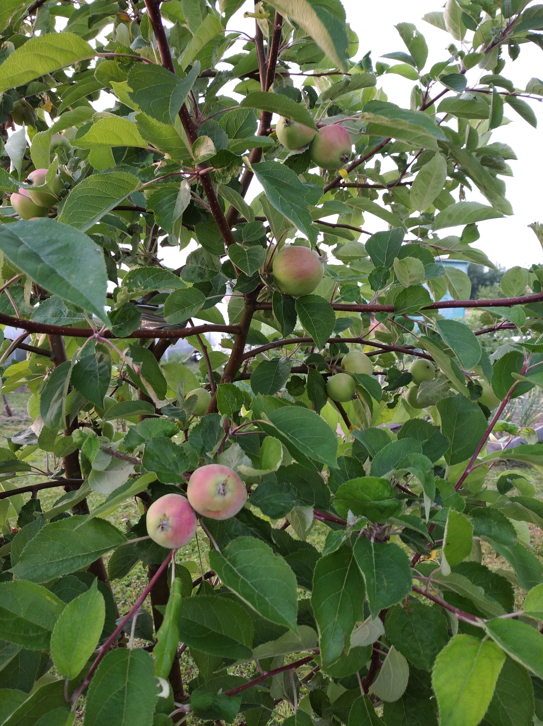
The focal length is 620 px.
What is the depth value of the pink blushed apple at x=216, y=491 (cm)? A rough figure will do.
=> ~55 cm
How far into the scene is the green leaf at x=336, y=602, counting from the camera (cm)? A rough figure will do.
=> ~55 cm
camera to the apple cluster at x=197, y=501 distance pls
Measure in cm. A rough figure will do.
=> ~56 cm
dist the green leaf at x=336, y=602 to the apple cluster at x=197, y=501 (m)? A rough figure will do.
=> ~0.15 m
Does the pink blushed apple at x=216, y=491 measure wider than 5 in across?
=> no
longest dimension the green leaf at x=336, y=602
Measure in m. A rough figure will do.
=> ~0.10 m
